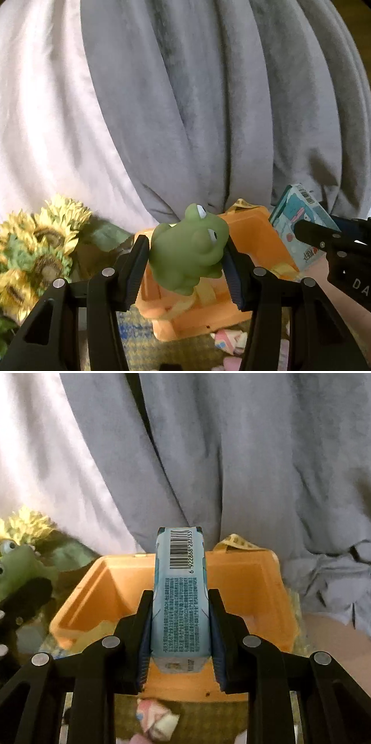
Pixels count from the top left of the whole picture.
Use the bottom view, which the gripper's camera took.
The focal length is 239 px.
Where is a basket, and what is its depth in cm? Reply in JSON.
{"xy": [254, 577], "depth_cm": 37.2}
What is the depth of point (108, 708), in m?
0.046
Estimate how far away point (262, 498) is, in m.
0.324
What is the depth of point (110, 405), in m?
0.286
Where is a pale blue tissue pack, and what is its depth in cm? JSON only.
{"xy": [180, 595], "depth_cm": 10.2}
